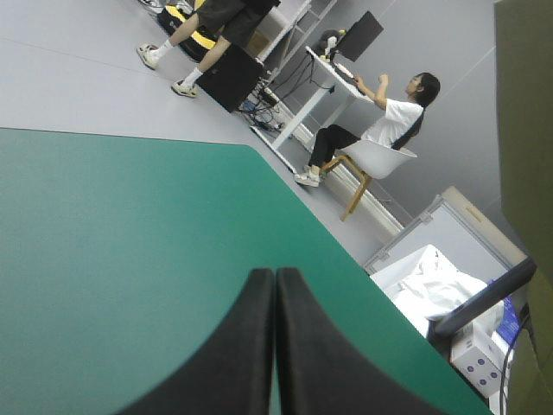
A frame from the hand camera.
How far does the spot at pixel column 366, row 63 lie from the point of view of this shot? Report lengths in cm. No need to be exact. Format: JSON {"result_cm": 379}
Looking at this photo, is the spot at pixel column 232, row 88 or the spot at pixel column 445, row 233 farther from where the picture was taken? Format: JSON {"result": "spot at pixel column 232, row 88"}
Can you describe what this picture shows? A tilted view across a large green surface shows a room where one person sits in a chair at a white desk, another person's legs are visible near some dark equipment, and a white box stands at the right.
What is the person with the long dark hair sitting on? They are sitting on a white chair with wooden legs.
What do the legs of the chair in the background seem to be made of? They seem to be made of wood.
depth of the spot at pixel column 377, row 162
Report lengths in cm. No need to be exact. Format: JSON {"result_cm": 313}
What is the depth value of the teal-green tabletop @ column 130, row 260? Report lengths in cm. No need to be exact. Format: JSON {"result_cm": 44}
